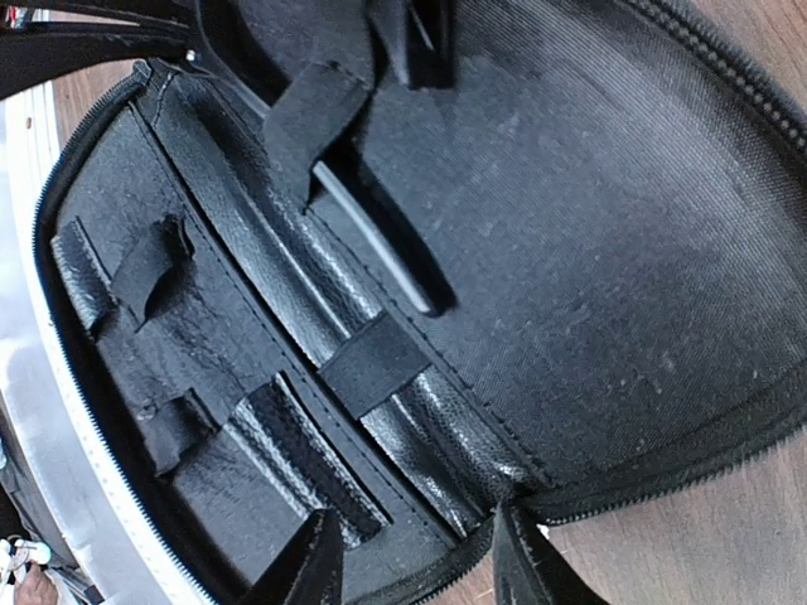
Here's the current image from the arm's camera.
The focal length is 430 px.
### Up or down from the gripper's aim in the wrist cam: how far to the black case near (593, 201)?
7.4 cm up

### For alignment with the strap near (380, 359), what lateral step should the arm take?
0.9 cm left

### What is the lateral distance, with direction, from the gripper tips to the black case near (593, 201)?
3.5 cm right

